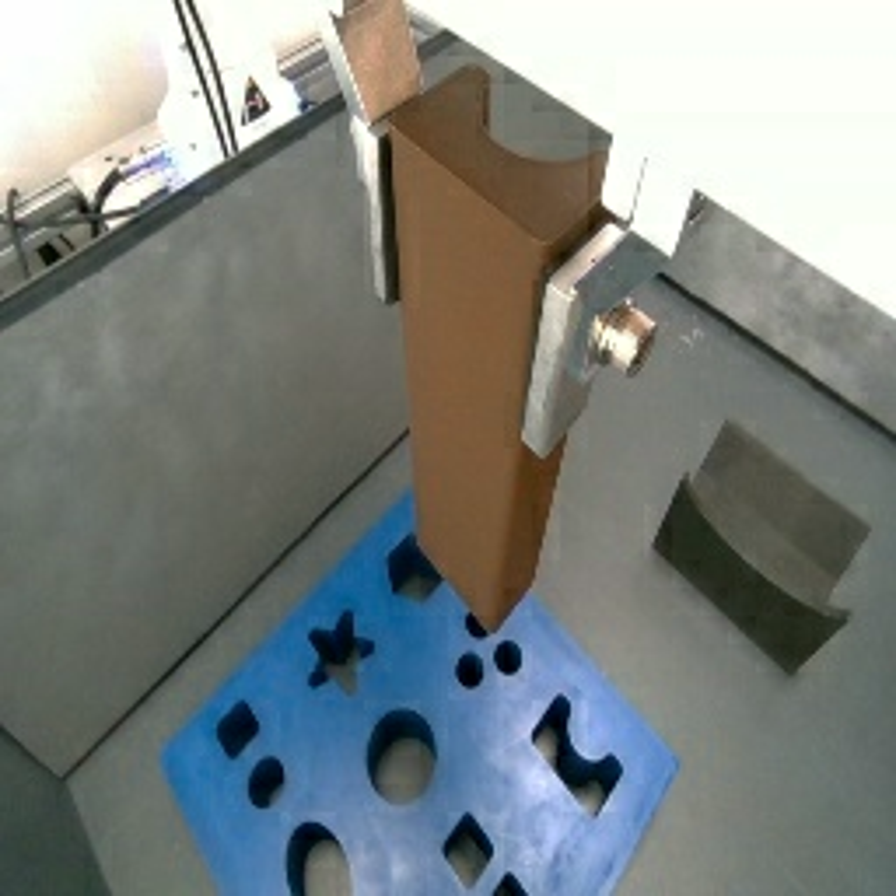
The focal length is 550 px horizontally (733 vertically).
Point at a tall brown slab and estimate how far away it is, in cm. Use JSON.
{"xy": [477, 334], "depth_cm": 14.2}
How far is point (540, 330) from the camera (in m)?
0.120
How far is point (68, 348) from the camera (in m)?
0.372
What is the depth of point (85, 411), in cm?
37.8
